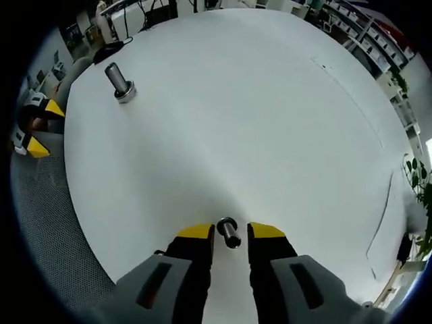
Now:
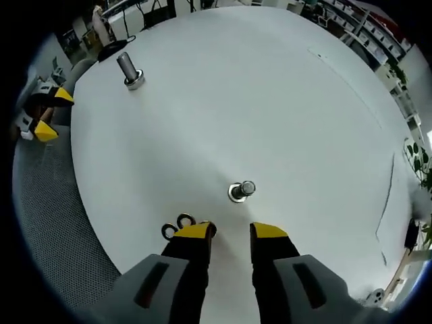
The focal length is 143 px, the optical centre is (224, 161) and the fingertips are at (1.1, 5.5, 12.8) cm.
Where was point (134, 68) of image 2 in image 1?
[125, 80]
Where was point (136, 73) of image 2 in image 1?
[127, 85]
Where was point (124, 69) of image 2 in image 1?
[113, 82]
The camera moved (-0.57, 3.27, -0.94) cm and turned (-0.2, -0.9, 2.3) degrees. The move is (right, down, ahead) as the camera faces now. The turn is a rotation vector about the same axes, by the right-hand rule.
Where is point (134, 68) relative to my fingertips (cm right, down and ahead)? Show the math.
Match in image 1: (125, 80)
Lens distortion: too large to triangulate
Depth by eye ≈ 15.3 cm
Right of the camera ≈ -13.9 cm
Down from the camera ≈ -14.4 cm
From the fingertips = (right, down, depth) − fingertips = (-13.9, -14.4, 15.3) − (1.1, 5.5, 12.8) = (-15.0, -19.9, 2.5) cm
Would the fingertips close on that exact spot? no
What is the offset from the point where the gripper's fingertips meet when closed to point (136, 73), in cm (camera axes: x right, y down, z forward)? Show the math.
Match in image 1: (127, 85)
Lens distortion: too large to triangulate
Depth by eye ≈ 16.3 cm
Right of the camera ≈ -13.9 cm
Down from the camera ≈ -13.9 cm
From the fingertips = (right, down, depth) − fingertips = (-13.9, -13.9, 16.3) − (1.1, 5.5, 12.8) = (-15.0, -19.4, 3.5) cm
Would the fingertips close on that exact spot? no
